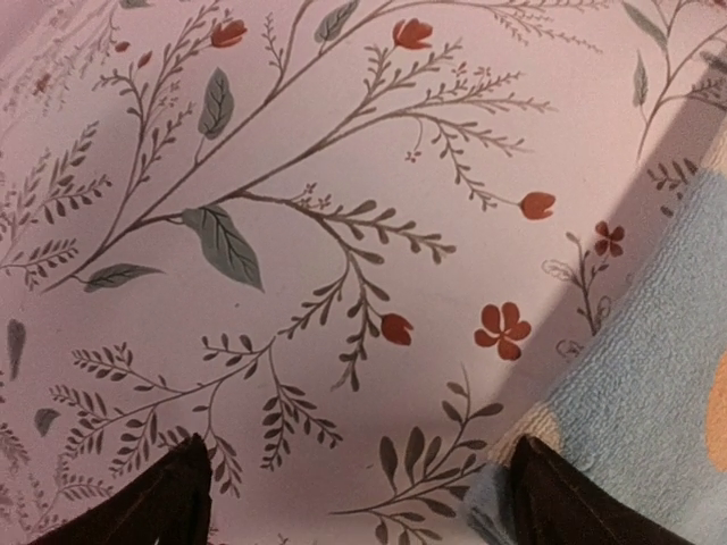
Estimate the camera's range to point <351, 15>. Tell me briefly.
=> The camera is 0.13 m from point <351, 15>.
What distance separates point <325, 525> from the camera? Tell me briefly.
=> I'd say 0.11 m.
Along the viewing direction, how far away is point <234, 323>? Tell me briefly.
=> 0.12 m or so.
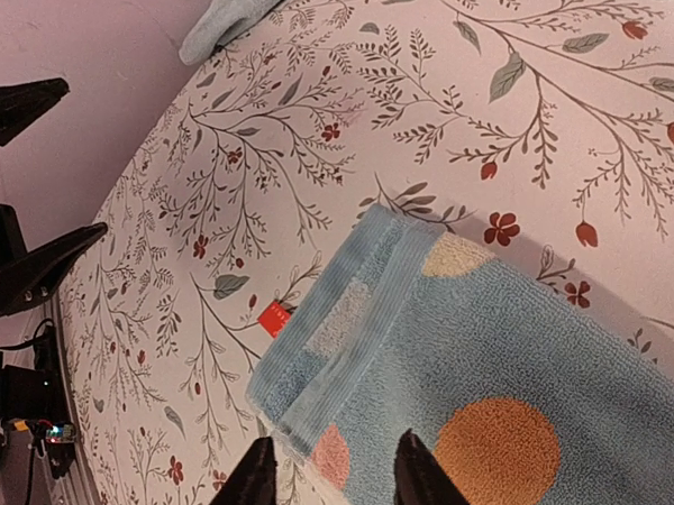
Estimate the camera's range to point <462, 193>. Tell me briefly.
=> The camera is 0.18 m from point <462, 193>.
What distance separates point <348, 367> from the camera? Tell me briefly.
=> I'd say 0.17 m.
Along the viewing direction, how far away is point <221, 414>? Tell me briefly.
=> 0.21 m or so.
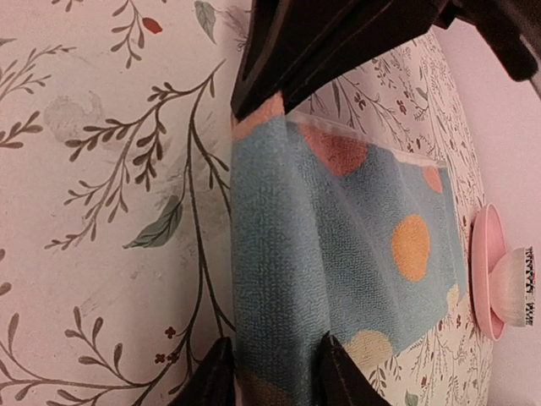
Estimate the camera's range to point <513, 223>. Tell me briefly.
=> The camera is 0.39 m from point <513, 223>.
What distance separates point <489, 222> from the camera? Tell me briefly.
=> I'd say 0.35 m.
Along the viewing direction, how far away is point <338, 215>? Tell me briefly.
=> 0.14 m or so.
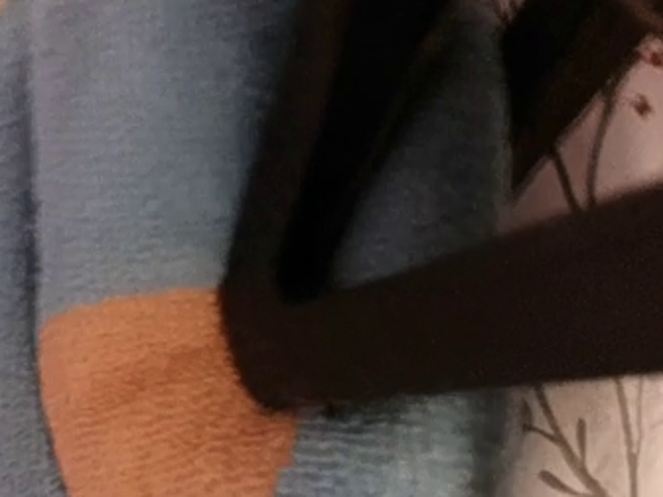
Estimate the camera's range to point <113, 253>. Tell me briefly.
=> The camera is 0.07 m from point <113, 253>.
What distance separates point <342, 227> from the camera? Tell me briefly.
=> I'd say 0.07 m.
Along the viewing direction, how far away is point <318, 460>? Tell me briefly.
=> 0.07 m or so.
